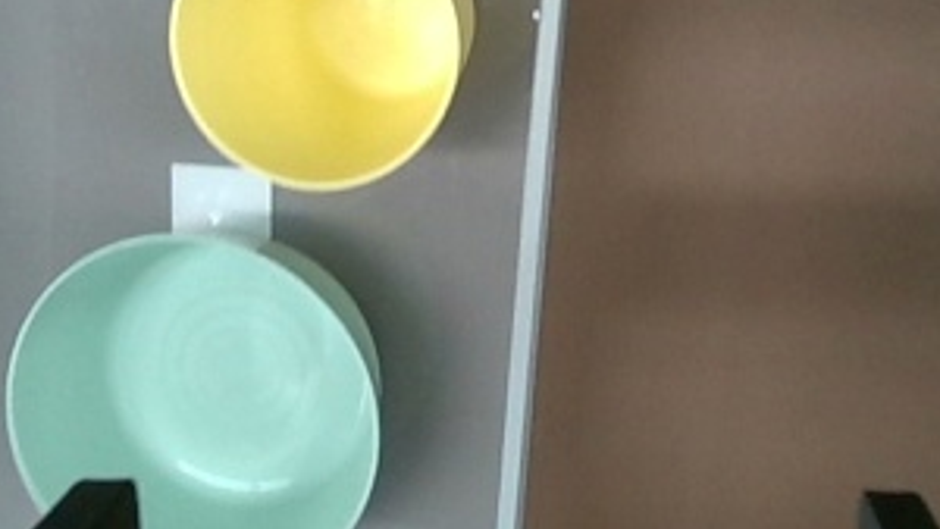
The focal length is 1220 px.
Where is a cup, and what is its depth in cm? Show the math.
Pixel: (205, 367)
Endpoints: (7, 417), (377, 417)
Size in pixels = 377 − 7 = 370 px
Actual size ≈ 11.6 cm
Distance = focal length × actual size / size in pixels = 1220 × 11.6 / 370 = 38.2 cm
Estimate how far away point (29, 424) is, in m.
0.387
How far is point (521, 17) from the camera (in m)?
0.393
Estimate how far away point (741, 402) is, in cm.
40.5
